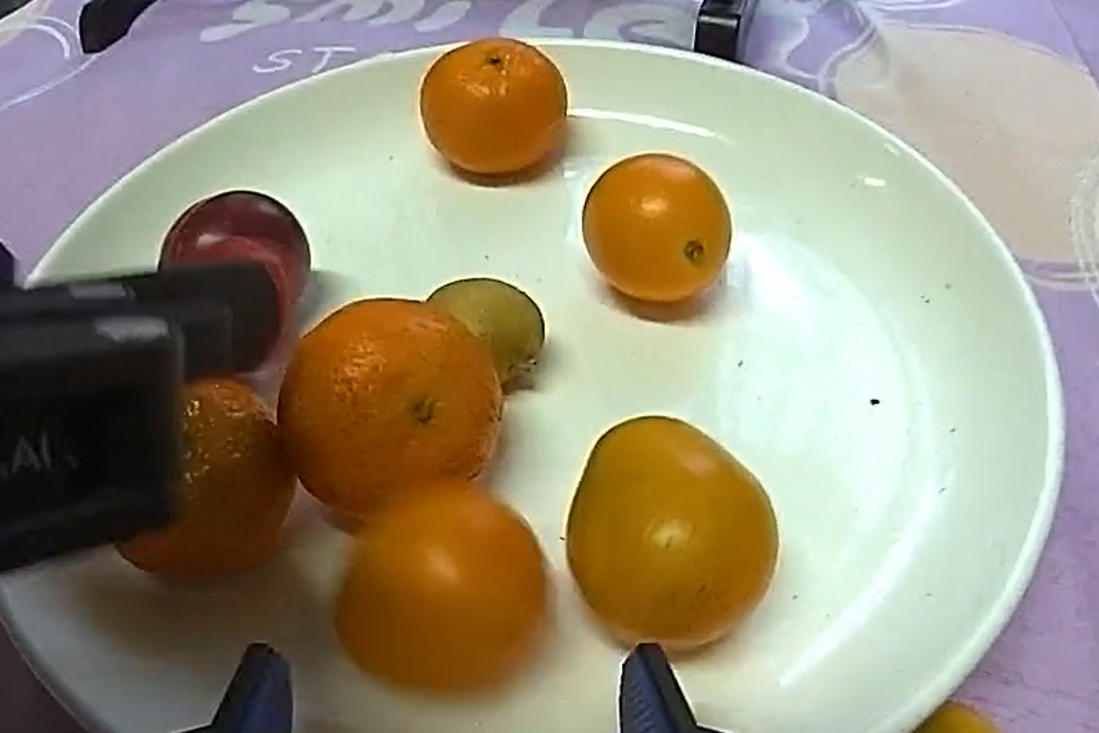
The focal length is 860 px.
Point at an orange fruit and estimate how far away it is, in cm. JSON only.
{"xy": [387, 403], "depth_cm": 15.7}
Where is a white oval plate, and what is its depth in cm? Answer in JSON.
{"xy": [871, 353], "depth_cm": 19.5}
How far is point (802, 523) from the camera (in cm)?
17.0
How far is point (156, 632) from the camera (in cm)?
16.2
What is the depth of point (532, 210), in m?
0.25
